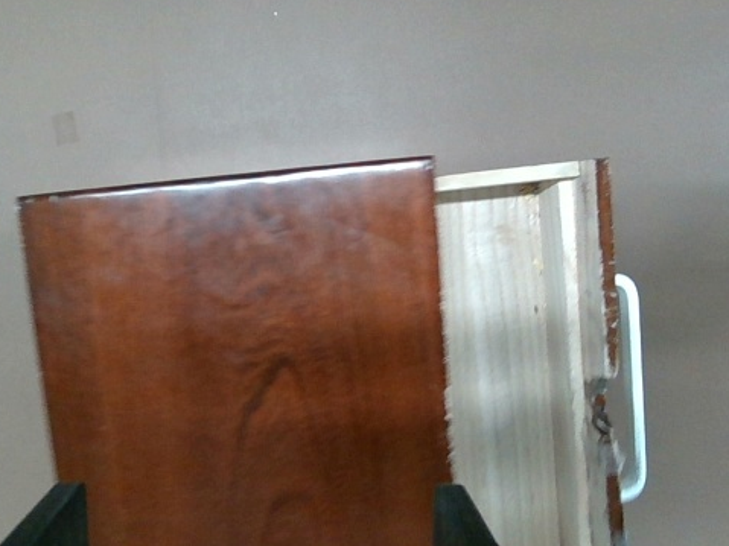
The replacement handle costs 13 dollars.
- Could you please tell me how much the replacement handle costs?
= 13 dollars
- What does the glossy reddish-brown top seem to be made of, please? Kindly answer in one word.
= Wood
- Could you work out how far sideways the hand must move to line up with the spot near (242, 374) in mm? Just the number. Use signs: + is right.
= -25
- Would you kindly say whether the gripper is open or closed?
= The gripper is open.
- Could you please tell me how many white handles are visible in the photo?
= There is one white handle visible.
- The drawer near (515, 359) — left of the gripper or not? Yes or no?
= No
